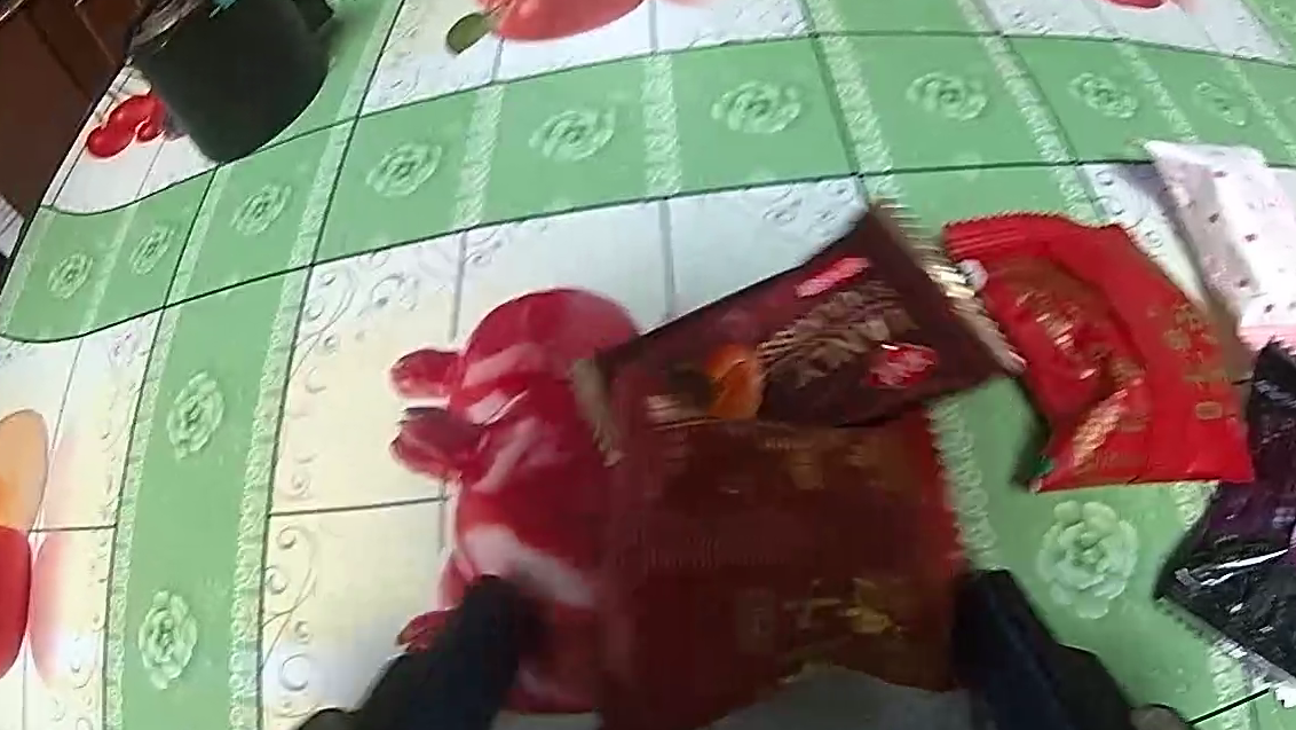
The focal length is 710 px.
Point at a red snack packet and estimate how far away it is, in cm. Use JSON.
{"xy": [1128, 381], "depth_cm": 11.6}
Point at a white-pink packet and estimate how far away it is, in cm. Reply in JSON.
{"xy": [1248, 241], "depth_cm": 12.9}
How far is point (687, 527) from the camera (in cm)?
10.9
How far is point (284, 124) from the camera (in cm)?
18.9
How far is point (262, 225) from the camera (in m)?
0.170
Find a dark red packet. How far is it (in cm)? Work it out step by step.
Position in the image: (874, 329)
Edges: (597, 422), (964, 281)
Size in the image = √((964 - 597)² + (422 - 281)²) = 393 px
Actual size ≈ 7.7 cm
Distance from the camera = focal length × actual size / size in the image = 710 × 7.7 / 393 = 13.9 cm
